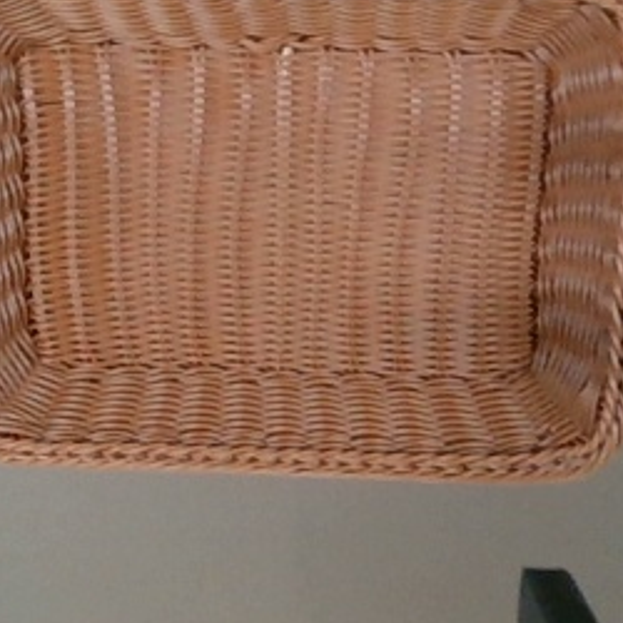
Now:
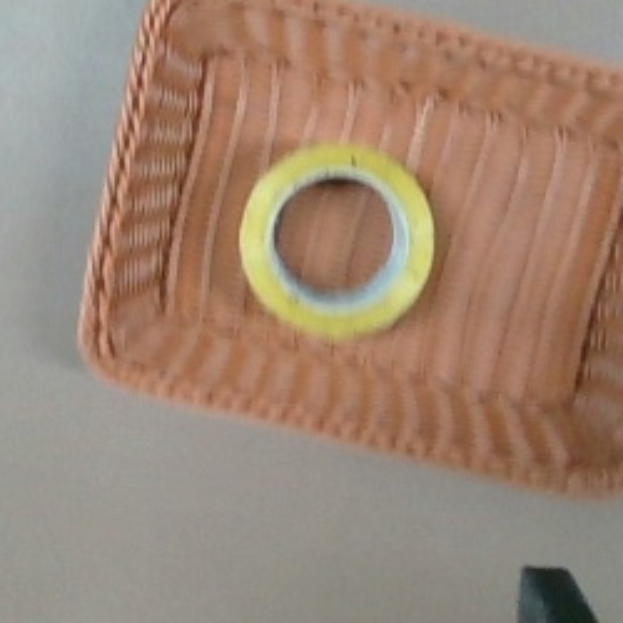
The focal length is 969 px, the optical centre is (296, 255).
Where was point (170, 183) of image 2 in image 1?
[7, 209]
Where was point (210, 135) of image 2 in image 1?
[44, 144]
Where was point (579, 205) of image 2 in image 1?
[492, 133]
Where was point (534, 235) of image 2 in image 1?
[447, 180]
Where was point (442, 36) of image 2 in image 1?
out of view
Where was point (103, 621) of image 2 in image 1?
out of view
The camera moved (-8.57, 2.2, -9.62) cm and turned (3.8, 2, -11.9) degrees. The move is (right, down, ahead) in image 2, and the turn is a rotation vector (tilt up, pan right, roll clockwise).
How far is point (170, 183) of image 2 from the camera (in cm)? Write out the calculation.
Match in image 1: (7, 209)
Lens distortion: small
Corrected for the turn = (7, 209) rotated by (-3.8, -2, 11.9) degrees = (-20, 210)
Disparity in x = -20 - 170 = -190 px
Pixels from centre = -20 - 296 = -316 px
Depth = (focal length · move right - pixels from centre · move ahead) / disparity = (969 · (-8.57) - (-316) · (-9.62)) / (-190) = (-8304.33 - 3039.92) / (-190) = -11344.25 / (-190) = 59.7 cm
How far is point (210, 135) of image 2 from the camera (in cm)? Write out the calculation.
Match in image 1: (44, 144)
Lens distortion: small
Corrected for the turn = (44, 144) rotated by (-3.8, -2, 11.9) degrees = (32, 154)
Disparity in x = 32 - 210 = -178 px
Pixels from centre = 32 - 296 = -264 px
Depth = (focal length · move right - pixels from centre · move ahead) / disparity = (969 · (-8.57) - (-264) · (-9.62)) / (-178) = (-8304.33 - 2539.68) / (-178) = -10844.01 / (-178) = 60.9 cm
